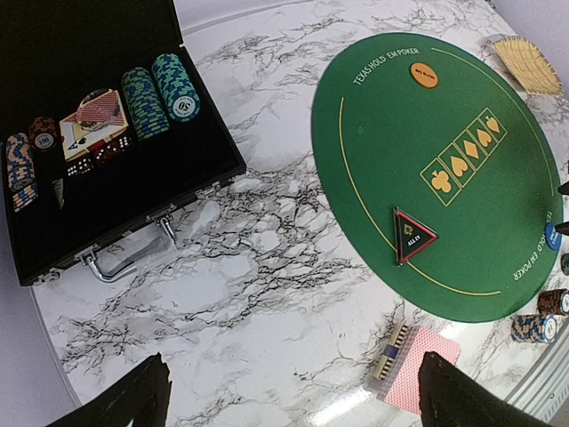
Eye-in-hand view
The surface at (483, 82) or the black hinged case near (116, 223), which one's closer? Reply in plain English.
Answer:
The black hinged case near (116, 223) is closest.
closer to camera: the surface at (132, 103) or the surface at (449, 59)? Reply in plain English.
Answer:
Going with the surface at (132, 103).
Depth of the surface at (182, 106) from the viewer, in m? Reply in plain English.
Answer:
Roughly 0.317 metres from the viewpoint.
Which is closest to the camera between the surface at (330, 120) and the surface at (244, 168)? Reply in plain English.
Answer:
The surface at (244, 168), by the look of it.
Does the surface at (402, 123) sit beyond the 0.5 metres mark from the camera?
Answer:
No.
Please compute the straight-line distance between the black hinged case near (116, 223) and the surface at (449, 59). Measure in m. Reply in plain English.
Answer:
Best guess: 0.572 metres.
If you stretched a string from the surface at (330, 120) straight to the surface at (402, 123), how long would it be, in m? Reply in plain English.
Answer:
It comes to 0.104 metres.
